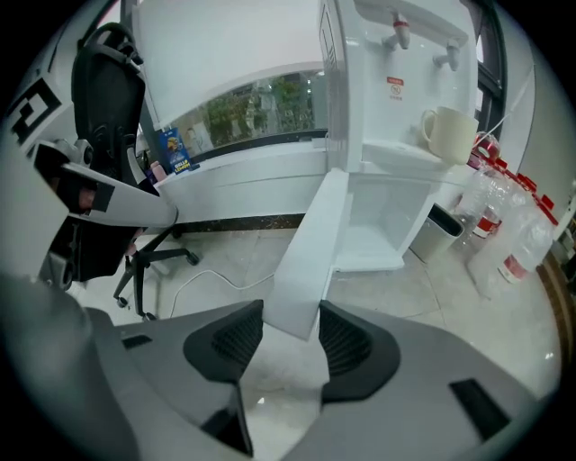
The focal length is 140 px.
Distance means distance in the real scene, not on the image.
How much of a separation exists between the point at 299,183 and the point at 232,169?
0.298m

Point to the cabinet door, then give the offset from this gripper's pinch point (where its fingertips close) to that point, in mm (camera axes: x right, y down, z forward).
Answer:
[306, 261], offset (20, -28, 13)

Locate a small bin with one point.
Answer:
(442, 230)

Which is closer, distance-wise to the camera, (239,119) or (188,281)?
(188,281)

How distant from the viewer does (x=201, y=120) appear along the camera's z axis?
2.229ft

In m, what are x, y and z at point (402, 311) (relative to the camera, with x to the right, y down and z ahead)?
(0.399, 0.281, 0.368)

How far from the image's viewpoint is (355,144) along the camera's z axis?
203mm

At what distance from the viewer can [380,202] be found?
19.72 inches

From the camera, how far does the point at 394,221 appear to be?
1.503 feet

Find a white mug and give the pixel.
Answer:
(447, 133)

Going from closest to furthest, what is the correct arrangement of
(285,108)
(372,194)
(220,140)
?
1. (372,194)
2. (285,108)
3. (220,140)

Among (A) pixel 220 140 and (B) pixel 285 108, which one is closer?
(B) pixel 285 108

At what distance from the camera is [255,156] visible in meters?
0.531

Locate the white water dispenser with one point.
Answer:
(395, 81)

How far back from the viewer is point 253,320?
0.089 metres

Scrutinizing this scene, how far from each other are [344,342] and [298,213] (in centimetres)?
62.5

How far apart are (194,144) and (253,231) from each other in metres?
0.867

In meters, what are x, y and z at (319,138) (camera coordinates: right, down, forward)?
(0.152, -0.524, 0.643)

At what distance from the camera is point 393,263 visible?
1.479 ft

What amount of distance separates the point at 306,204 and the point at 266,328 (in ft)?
1.757

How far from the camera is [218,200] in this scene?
0.653 meters
